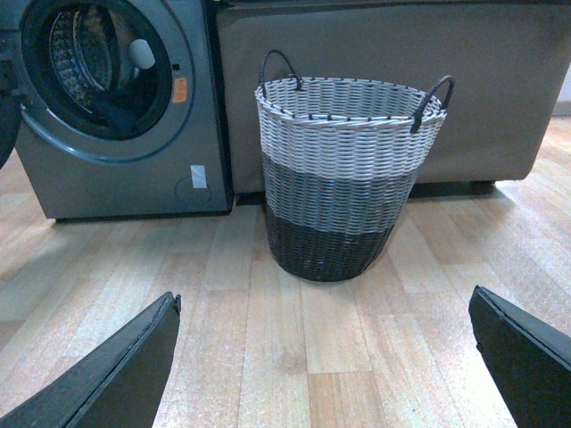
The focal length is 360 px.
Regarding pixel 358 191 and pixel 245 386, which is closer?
pixel 245 386

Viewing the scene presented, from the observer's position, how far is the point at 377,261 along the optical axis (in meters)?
0.934

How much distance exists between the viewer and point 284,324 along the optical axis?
2.501 ft

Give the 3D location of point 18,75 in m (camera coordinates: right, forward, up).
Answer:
(-0.642, 0.844, 0.343)

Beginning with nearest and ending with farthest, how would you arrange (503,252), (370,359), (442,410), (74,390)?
(74,390) < (442,410) < (370,359) < (503,252)

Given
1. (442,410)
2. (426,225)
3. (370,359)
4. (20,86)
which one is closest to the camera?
(442,410)

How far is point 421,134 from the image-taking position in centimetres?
68.2

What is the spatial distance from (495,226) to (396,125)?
24.65 inches

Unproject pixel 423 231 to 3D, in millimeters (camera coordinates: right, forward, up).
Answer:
(411, 1059, -39)

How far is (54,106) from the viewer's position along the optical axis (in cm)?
90.4

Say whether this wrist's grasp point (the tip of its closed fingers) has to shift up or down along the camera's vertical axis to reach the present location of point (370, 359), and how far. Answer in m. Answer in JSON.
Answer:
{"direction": "down", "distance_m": 0.248}

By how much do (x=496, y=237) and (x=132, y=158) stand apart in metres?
1.065

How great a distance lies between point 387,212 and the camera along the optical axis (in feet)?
2.526

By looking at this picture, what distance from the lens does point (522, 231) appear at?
105.5cm

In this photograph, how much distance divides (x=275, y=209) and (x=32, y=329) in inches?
22.93

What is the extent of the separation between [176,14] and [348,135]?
0.502 m

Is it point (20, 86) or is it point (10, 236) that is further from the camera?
point (10, 236)

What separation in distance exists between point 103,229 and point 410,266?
896 mm

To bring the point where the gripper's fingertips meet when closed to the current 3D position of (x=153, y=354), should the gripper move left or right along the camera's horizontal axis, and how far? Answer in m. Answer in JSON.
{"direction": "left", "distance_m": 0.040}

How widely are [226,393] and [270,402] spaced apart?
8.0cm

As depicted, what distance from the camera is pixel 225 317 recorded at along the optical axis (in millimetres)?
779

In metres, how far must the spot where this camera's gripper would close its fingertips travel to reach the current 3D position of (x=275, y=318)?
0.704

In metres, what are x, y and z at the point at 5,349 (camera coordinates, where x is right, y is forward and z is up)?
(-0.561, 0.706, -0.262)

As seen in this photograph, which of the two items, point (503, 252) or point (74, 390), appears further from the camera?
point (503, 252)

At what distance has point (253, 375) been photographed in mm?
649

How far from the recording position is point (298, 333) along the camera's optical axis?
737mm

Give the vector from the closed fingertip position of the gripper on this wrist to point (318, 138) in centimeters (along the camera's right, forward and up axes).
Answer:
(5.6, 58.2, 17.6)
